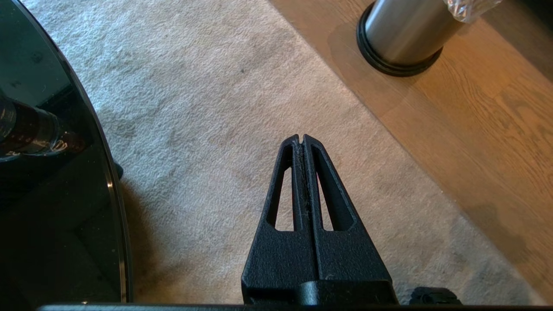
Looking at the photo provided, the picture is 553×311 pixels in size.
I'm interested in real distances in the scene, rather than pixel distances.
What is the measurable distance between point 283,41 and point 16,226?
67.6cm

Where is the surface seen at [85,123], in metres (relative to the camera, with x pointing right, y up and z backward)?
(-0.172, 0.035, -0.254)

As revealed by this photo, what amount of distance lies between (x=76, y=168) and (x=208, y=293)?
0.491 meters

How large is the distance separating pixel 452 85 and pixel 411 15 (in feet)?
0.877

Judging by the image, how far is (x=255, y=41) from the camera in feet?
2.454

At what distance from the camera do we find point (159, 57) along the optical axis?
739mm

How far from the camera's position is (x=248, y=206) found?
676mm

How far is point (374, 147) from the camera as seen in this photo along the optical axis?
2.302 feet

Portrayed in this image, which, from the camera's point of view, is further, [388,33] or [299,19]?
[299,19]

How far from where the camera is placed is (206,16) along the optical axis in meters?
0.759

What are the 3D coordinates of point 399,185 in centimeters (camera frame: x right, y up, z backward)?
(30.1, -5.9, -68.6)

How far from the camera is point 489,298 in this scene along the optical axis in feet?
2.095

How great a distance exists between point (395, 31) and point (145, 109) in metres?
0.627

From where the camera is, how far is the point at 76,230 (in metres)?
0.240

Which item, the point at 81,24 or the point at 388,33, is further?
the point at 81,24

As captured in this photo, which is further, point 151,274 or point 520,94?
point 520,94

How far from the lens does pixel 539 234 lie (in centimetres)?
67.5

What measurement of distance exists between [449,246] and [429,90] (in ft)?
1.283

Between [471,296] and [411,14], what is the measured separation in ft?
2.080

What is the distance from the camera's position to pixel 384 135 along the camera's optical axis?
70.8 centimetres

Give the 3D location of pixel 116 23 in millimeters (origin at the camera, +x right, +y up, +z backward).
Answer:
(-428, 372, -755)
